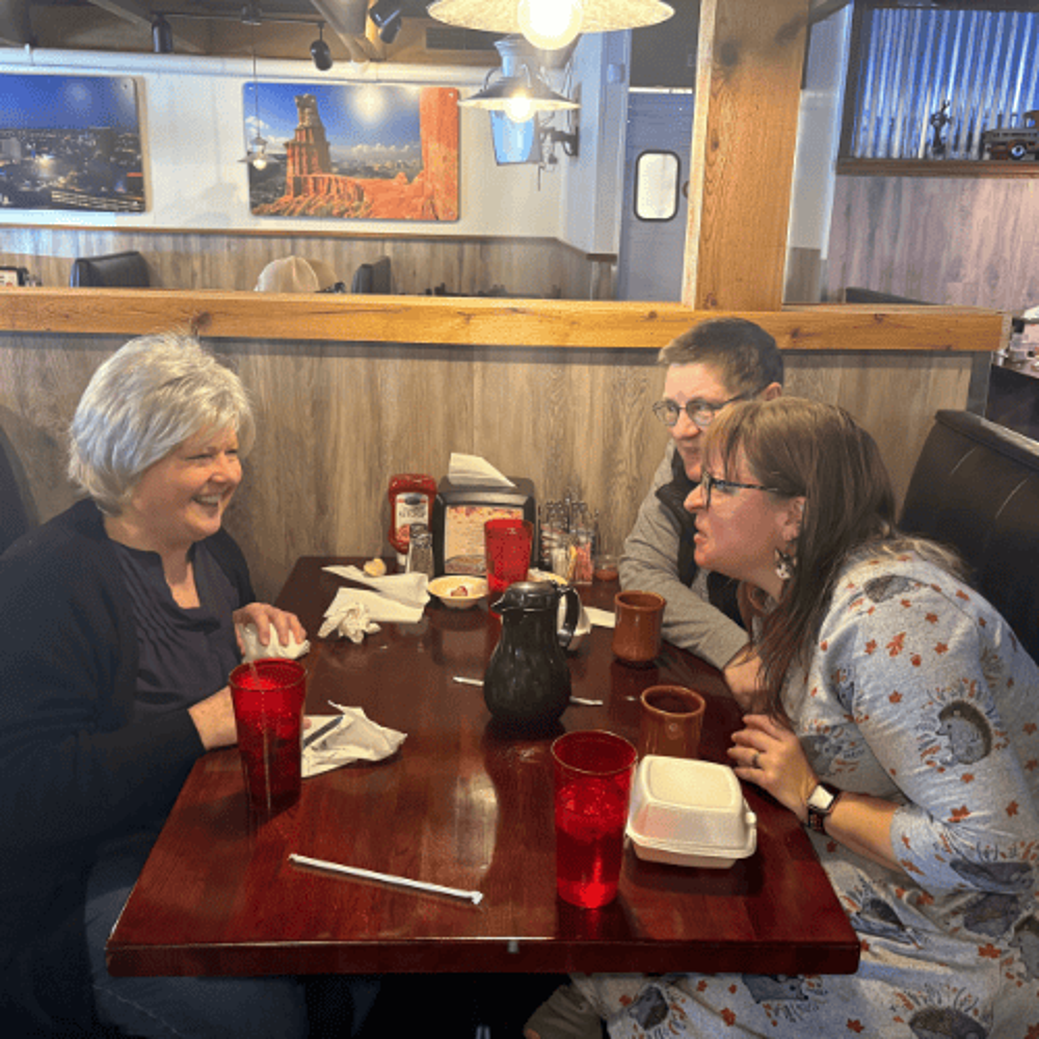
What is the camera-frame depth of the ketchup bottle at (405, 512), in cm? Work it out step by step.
Opposite edges: (403, 473), (403, 564)
Real span parallel to the image plane ≈ 19.9 cm
Span in the image = 564 − 473 = 91 px
Focal length ≈ 950 px
Depth = focal length × real span ÷ span in the image = 950 × 19.9 ÷ 91 = 207.7 cm
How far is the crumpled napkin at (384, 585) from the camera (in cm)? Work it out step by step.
Opposite edges: (323, 570), (428, 582)
Real span parallel to the image plane ≈ 20.6 cm
Span in the image = √((428 − 323)² + (582 − 570)²) = 106 px
Depth = focal length × real span ÷ span in the image = 950 × 20.6 ÷ 106 = 184.6 cm
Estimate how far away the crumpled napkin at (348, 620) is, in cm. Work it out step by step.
Opposite edges: (318, 630), (379, 630)
Real span parallel to the image plane ≈ 10.7 cm
Span in the image = 379 − 318 = 61 px
Depth = focal length × real span ÷ span in the image = 950 × 10.7 ÷ 61 = 166.6 cm
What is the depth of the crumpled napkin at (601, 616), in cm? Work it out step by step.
Opposite edges: (583, 612), (615, 616)
Real span parallel to the image plane ≈ 5.9 cm
Span in the image = √((615 − 583)² + (616 − 612)²) = 32 px
Depth = focal length × real span ÷ span in the image = 950 × 5.9 ÷ 32 = 175.2 cm
